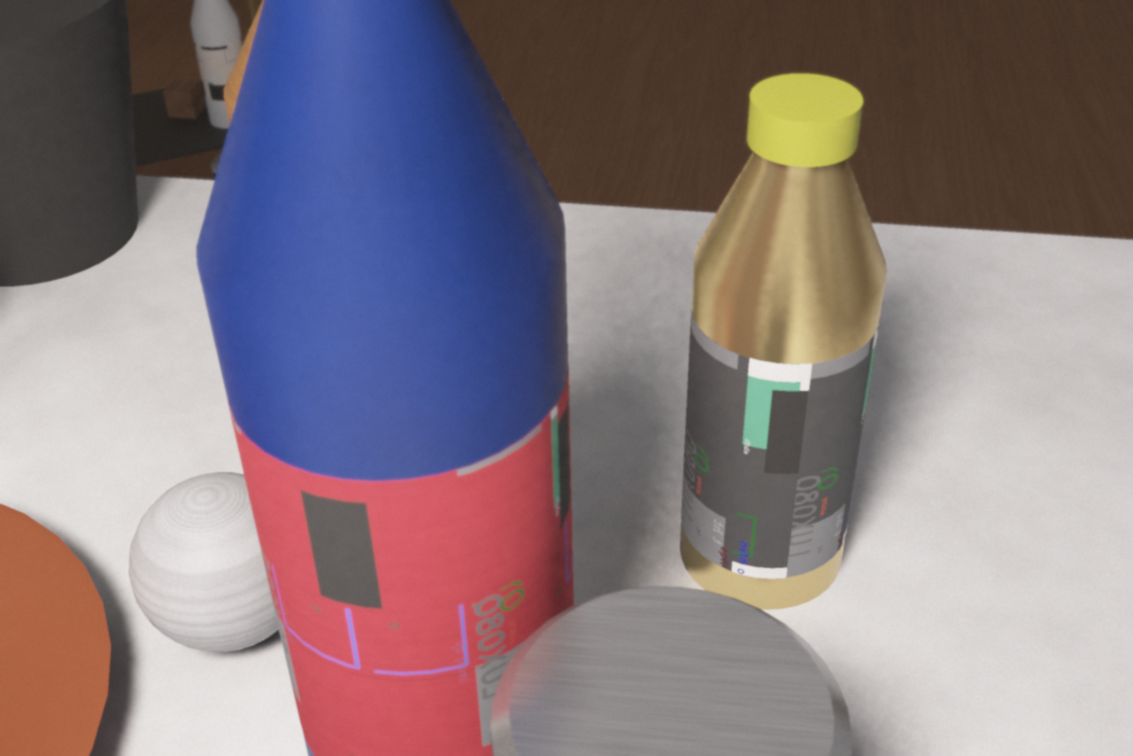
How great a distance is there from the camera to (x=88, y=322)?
0.572 metres

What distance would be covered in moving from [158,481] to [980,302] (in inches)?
13.93

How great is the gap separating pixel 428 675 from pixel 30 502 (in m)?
0.248

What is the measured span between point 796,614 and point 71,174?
367 mm

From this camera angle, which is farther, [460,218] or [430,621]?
[430,621]

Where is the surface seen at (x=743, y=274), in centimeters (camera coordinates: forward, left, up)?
(36.2, -4.9, 2.9)

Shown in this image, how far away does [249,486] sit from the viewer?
0.944 feet

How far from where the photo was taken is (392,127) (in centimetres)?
23.1

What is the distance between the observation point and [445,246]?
9.40 inches

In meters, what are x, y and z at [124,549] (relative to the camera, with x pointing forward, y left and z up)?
(0.459, 0.157, -0.061)

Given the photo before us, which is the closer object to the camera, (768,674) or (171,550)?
(768,674)

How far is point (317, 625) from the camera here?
29.5 cm

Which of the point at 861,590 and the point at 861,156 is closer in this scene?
the point at 861,590

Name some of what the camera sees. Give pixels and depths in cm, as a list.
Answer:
- ball (203, 566): 38.6 cm

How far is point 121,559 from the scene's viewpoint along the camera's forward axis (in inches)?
17.93

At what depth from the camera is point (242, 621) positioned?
39.3cm

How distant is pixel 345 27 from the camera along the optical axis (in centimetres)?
22.6

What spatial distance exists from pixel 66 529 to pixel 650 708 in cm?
28.4
